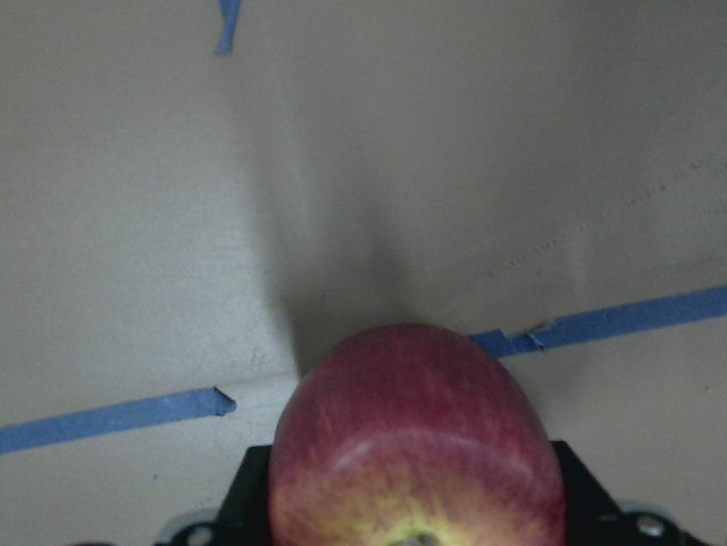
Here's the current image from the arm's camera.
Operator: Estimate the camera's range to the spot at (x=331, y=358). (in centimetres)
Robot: Maybe 13.5 cm.
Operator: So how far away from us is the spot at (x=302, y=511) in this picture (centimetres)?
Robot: It's roughly 11.0 cm from the lens.
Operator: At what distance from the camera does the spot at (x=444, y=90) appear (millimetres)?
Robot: 138 mm from the camera.
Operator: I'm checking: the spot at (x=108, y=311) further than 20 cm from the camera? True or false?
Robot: false
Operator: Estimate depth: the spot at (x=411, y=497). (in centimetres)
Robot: About 10.3 cm from the camera.
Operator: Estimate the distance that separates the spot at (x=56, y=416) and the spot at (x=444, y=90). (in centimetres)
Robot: Around 15.6 cm, point to point.
